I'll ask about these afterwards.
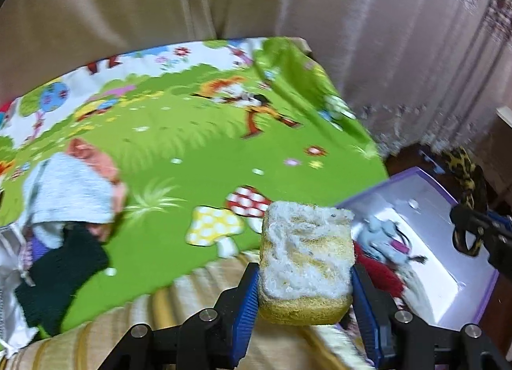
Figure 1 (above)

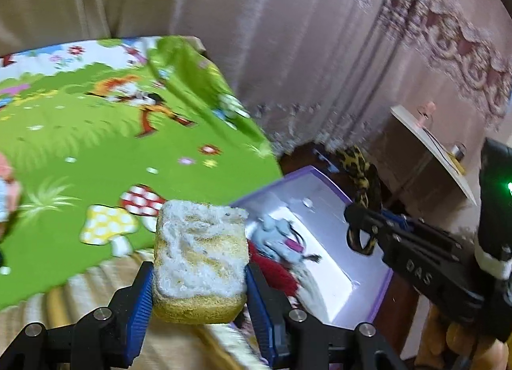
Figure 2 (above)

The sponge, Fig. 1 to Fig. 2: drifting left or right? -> left
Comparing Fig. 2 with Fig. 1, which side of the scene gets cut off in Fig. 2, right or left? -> left
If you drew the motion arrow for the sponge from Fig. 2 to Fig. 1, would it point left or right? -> right
